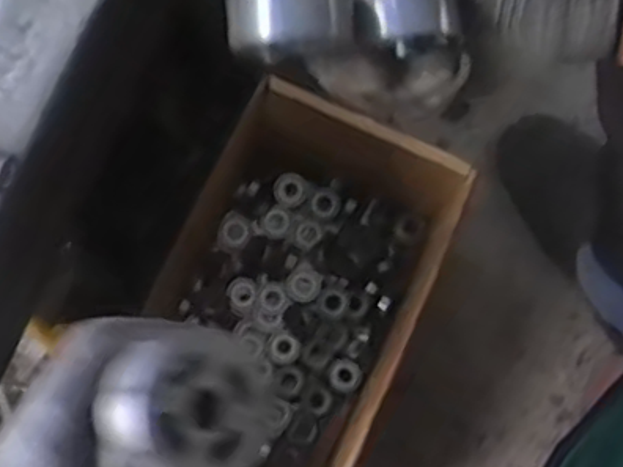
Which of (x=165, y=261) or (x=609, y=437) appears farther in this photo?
(x=165, y=261)

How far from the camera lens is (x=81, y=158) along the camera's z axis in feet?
2.530

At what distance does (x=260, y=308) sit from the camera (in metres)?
0.834

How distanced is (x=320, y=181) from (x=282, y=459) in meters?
0.255

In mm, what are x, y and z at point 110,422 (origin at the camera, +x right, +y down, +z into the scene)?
(-65, 61, 288)

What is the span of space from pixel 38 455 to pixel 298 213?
22.24 inches

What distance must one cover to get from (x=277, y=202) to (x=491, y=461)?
0.312 m

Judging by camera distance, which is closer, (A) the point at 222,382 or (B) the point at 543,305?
(A) the point at 222,382

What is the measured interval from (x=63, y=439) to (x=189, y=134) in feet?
1.838

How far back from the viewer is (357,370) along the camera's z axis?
2.664 feet

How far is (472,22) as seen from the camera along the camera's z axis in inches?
15.84

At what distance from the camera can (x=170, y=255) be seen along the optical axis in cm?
81.4

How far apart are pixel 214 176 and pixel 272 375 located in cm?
18.9

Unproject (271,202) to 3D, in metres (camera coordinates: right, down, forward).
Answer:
(-0.037, -0.029, 0.832)

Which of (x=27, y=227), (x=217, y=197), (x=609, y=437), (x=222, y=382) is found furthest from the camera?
(x=217, y=197)

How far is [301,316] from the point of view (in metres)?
0.819

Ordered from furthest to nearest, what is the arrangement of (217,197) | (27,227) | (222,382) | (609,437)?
(217,197) → (27,227) → (609,437) → (222,382)

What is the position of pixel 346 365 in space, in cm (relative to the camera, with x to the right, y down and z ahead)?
(3.2, 11.9, 81.1)

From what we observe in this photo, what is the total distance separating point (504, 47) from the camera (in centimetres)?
41.3

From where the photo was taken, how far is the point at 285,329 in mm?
825

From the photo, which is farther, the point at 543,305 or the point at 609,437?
the point at 543,305

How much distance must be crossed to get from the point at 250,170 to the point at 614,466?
46.2cm

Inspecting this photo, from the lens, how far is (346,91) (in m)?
0.414
